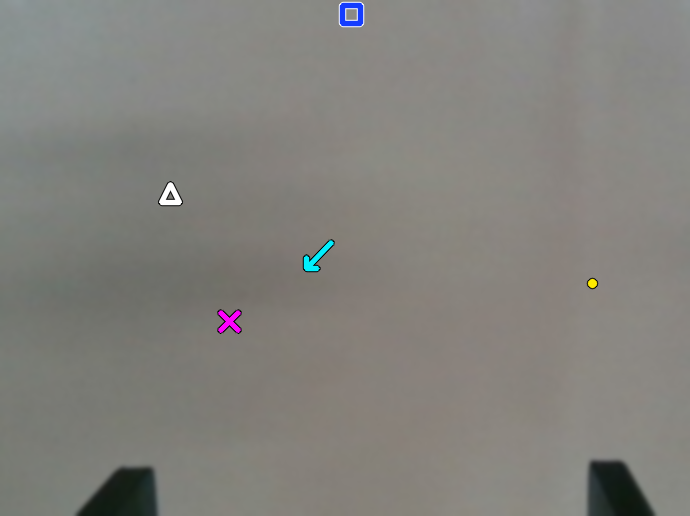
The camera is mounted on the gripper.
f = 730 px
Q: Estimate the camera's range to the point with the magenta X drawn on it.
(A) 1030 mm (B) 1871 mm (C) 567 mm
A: (C)
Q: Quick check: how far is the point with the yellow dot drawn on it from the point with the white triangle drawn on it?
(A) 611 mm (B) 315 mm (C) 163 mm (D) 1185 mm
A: (B)
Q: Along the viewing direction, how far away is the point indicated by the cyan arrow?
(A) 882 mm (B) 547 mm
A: (B)
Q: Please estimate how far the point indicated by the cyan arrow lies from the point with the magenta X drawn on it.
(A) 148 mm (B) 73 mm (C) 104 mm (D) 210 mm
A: (B)
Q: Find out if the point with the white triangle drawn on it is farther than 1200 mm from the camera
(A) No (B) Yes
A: (A)
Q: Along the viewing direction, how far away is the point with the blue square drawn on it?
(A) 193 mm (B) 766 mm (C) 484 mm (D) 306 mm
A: (C)
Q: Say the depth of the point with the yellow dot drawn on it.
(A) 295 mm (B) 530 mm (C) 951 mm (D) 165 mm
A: (B)
